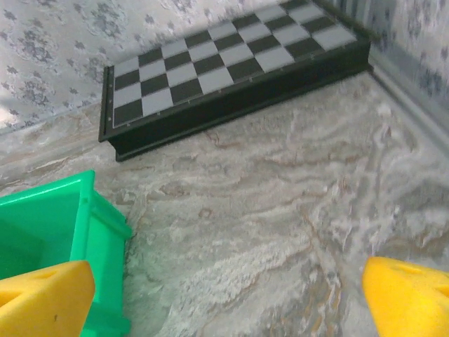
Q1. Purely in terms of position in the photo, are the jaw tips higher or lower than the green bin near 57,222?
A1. In the photo, the jaw tips appear lower than the green bin near 57,222.

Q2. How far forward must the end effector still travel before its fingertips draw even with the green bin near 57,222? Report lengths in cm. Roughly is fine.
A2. It's 17cm.

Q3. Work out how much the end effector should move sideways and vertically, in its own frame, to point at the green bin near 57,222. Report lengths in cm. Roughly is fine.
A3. In gripper coordinates, pointing the fingers straight at the green bin near 57,222 calls for a shift of 18cm to the left and 11cm down.

